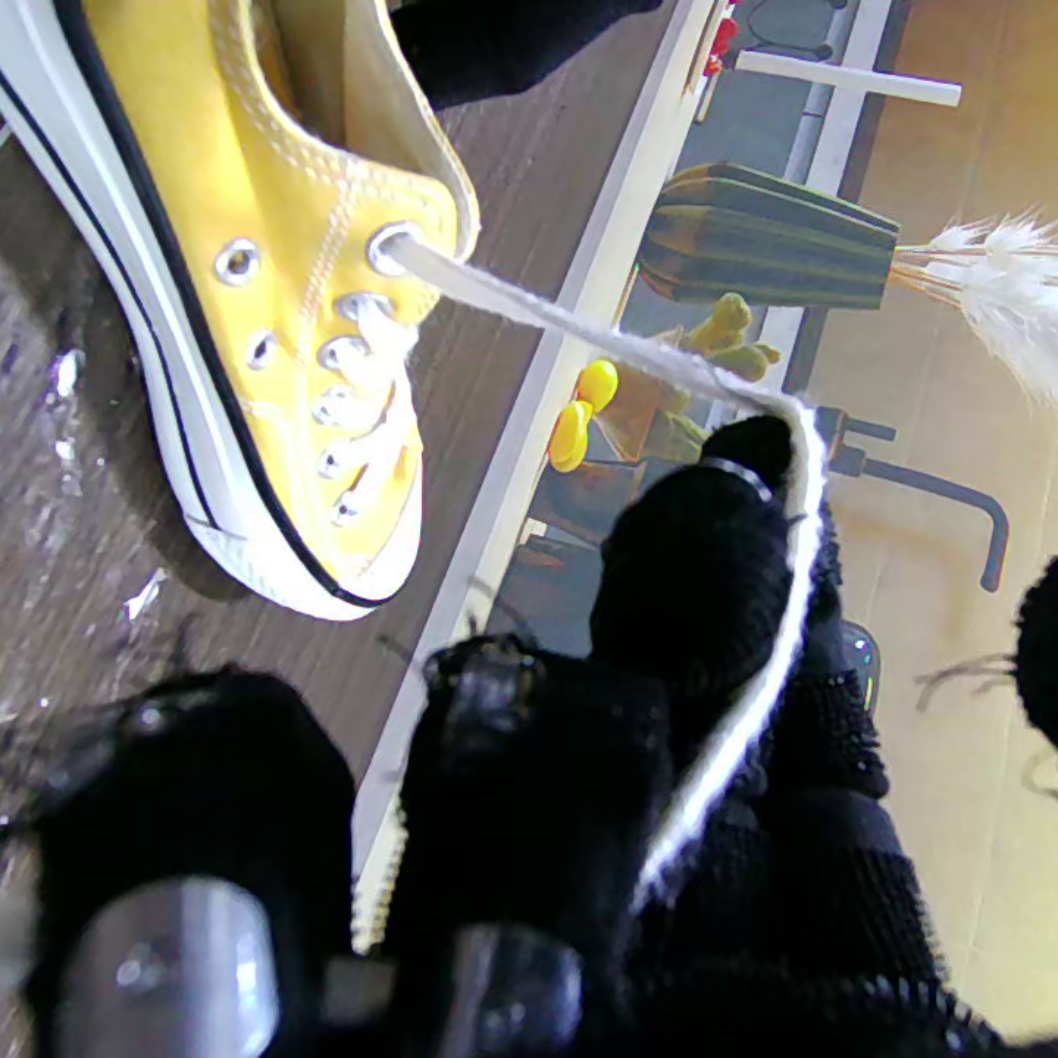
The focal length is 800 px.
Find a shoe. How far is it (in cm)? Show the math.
Position in the image: (284, 296)
Edge pixels: (128, 316), (455, 154)
Size in pixels = sqrt((455 - 128)^2 + (316 - 154)^2) = 365 px
Real size: about 7.8 cm
Depth = focal length * real size / size in pixels = 800 * 7.8 / 365 = 17.1 cm
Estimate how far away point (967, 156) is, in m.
0.647
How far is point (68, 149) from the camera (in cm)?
13.4
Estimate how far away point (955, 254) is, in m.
0.625
